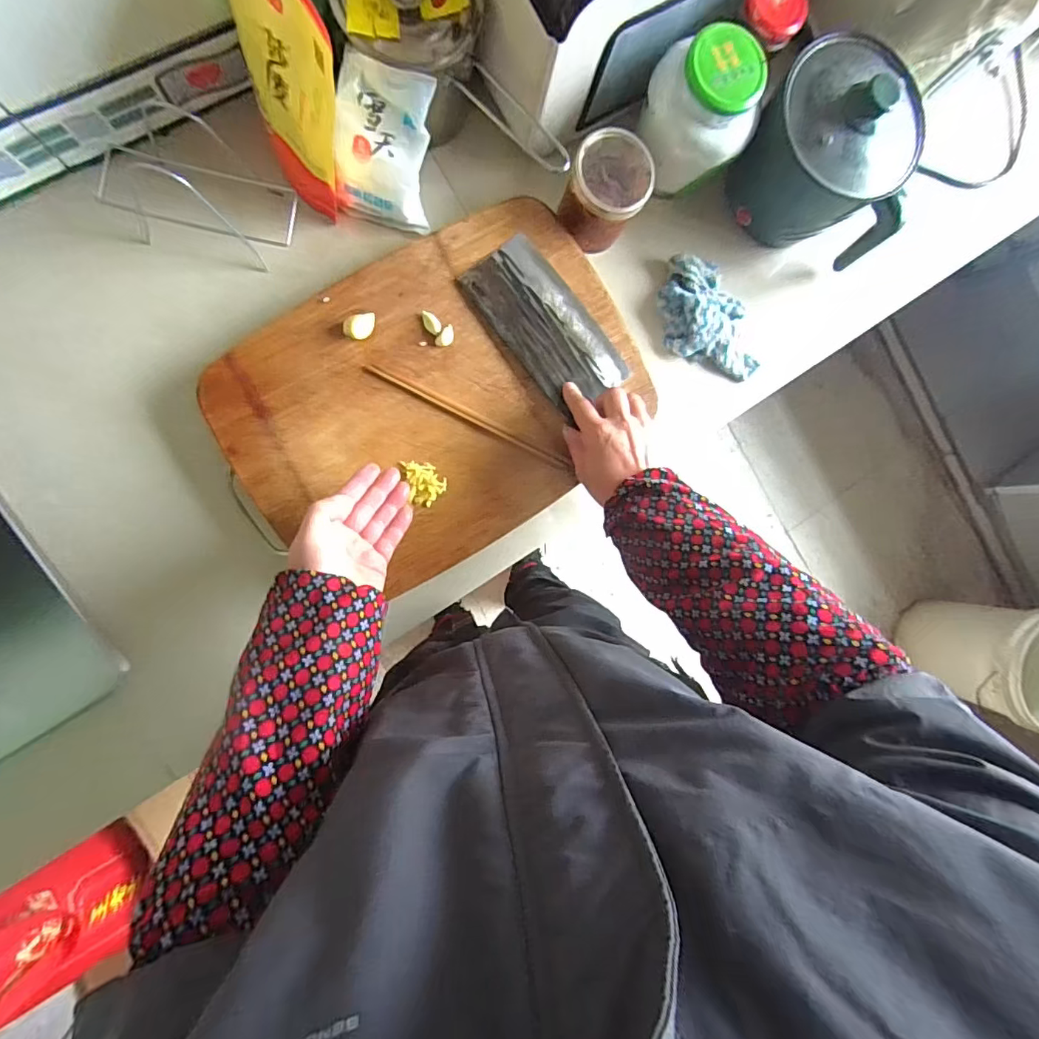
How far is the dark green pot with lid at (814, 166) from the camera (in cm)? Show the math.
Edge pixels: (883, 43), (768, 248)
True size: about 26.7 cm
Size in the image = sqrt((883 - 768)^2 + (248 - 43)^2) = 235 px
Focal length: about 510 px
Depth = focal length * true size / size in the image = 510 * 26.7 / 235 = 57.9 cm
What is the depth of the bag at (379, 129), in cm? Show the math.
Edge pixels: (387, 64), (380, 222)
True size: about 15.8 cm
Size in the image = sqrt((387 - 380)^2 + (222 - 64)^2) = 158 px
Depth = focal length * true size / size in the image = 510 * 15.8 / 158 = 51.0 cm
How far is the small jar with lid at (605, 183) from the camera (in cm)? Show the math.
Edge pixels: (640, 140), (566, 230)
True size: about 12.8 cm
Size in the image = sqrt((640 - 566)^2 + (230 - 140)^2) = 117 px
Depth = focal length * true size / size in the image = 510 * 12.8 / 117 = 55.8 cm
